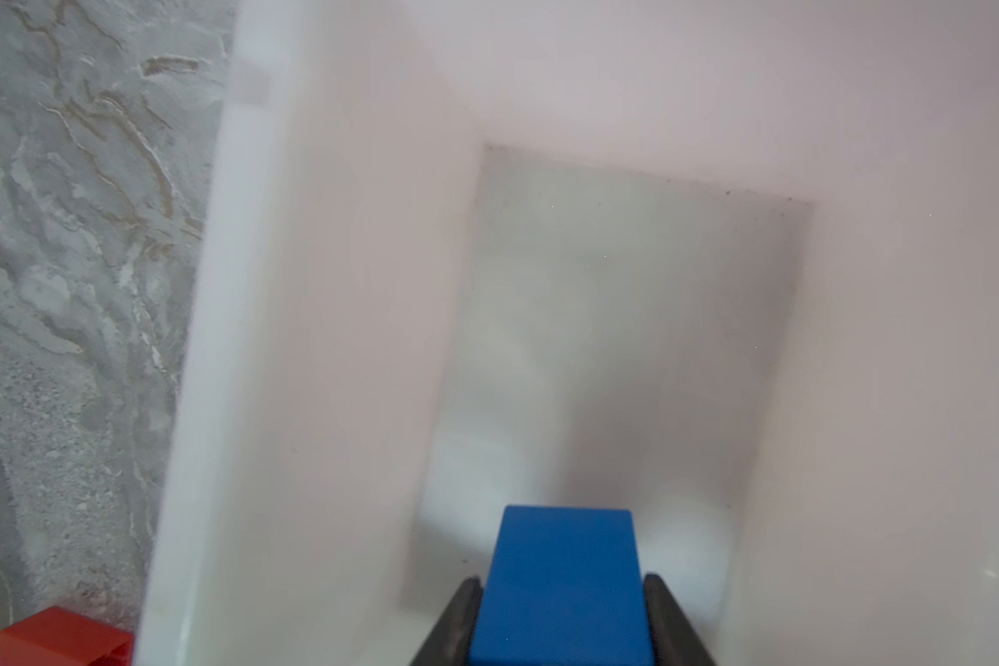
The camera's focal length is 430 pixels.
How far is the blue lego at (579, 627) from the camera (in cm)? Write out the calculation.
Physical size ≈ 3.1 cm
Opposite edges: (475, 627), (648, 627)
Apparent size = 648 - 475 = 173 px
Distance = focal length · physical size / apparent size = 430 · 3.1 / 173 = 7.7 cm
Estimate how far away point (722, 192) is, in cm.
12.8
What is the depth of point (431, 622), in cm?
14.6
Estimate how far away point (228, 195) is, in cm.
6.5
